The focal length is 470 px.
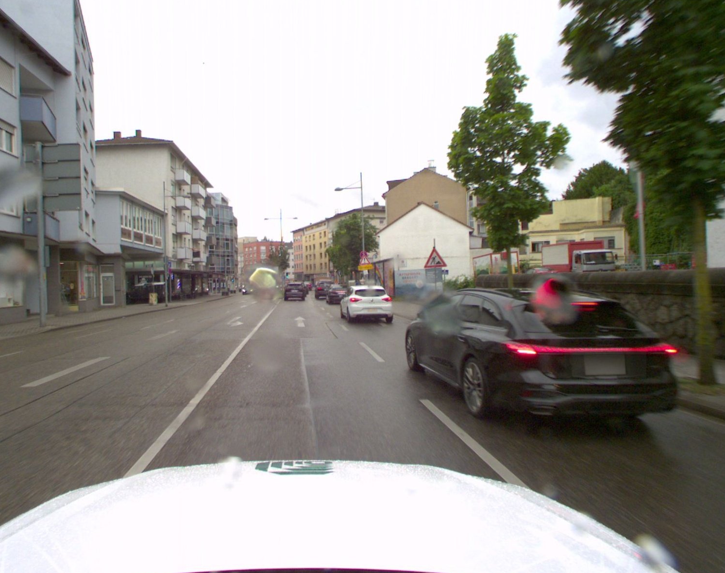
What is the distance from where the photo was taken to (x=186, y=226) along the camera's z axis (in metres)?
48.4

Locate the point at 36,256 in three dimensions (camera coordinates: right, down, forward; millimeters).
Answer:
(-17485, -1557, 22640)

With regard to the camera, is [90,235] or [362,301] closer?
[362,301]

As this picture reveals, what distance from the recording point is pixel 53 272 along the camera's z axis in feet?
74.2

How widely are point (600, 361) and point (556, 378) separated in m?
0.42

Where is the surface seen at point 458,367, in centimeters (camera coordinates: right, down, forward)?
(113, 100, 620)

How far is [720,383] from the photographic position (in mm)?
6943

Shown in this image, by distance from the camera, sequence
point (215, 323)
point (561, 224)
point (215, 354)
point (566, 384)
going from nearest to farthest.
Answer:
point (566, 384) → point (215, 354) → point (215, 323) → point (561, 224)

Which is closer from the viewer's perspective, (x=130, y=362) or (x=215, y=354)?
(x=130, y=362)

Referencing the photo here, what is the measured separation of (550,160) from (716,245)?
12511 millimetres

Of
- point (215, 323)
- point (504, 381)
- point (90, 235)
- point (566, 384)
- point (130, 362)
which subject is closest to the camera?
point (566, 384)

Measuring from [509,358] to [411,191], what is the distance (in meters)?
61.6

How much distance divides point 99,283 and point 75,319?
11.5 metres

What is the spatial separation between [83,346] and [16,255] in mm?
11766

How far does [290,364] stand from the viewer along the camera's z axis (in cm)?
877

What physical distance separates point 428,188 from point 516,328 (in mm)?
61260

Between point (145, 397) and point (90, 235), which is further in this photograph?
point (90, 235)

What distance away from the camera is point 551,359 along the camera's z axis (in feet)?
15.8

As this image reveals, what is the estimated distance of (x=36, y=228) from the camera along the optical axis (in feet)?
65.7

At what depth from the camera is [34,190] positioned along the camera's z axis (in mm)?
18434

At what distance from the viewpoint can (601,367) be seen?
4809 mm

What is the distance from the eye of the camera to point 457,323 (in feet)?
21.5

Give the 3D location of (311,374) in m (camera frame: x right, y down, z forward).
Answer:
(-0.91, 1.45, 7.80)
